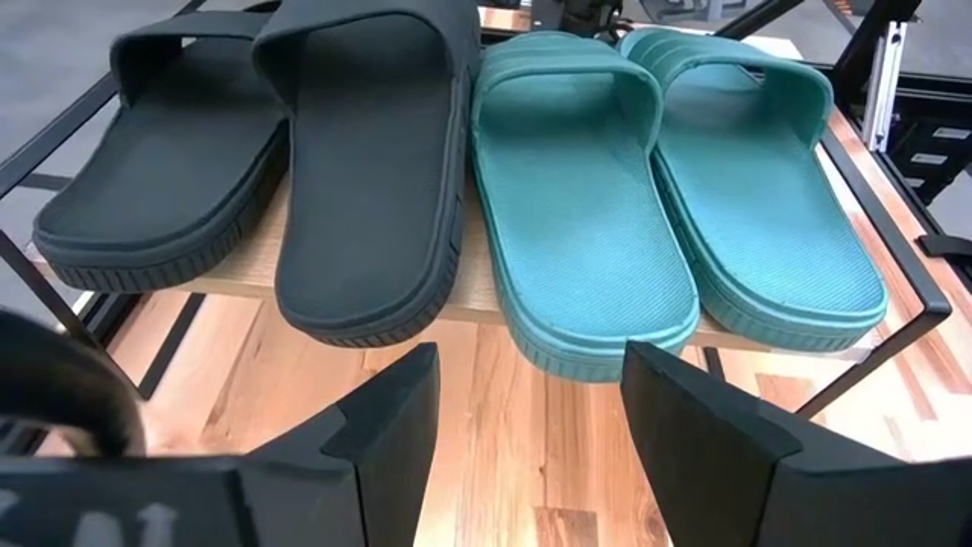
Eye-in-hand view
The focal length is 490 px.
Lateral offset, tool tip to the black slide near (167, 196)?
14.5 centimetres left

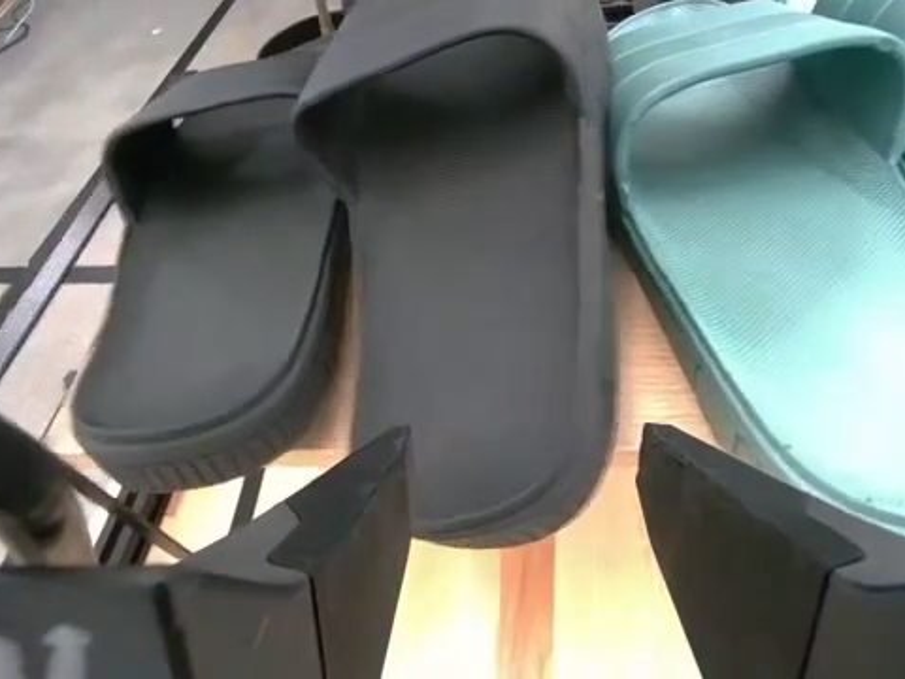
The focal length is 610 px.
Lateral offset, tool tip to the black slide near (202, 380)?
9.2 centimetres left

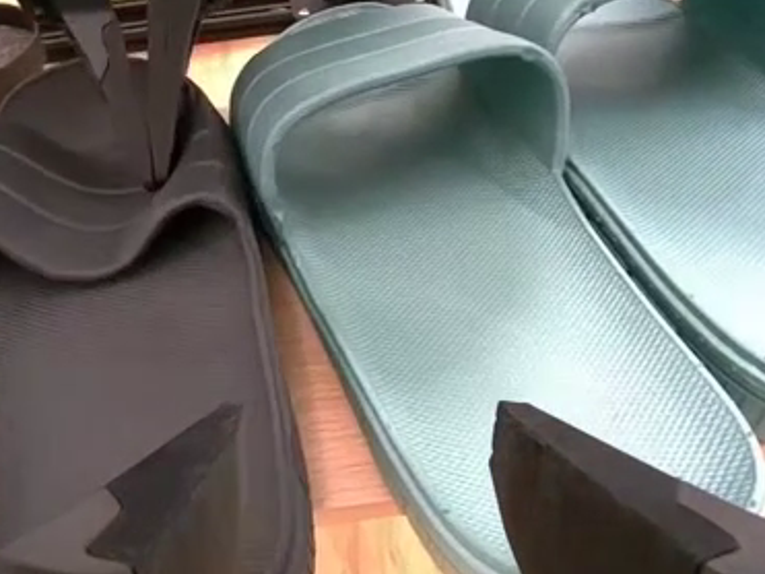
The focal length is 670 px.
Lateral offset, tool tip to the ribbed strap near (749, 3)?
14.6 centimetres right

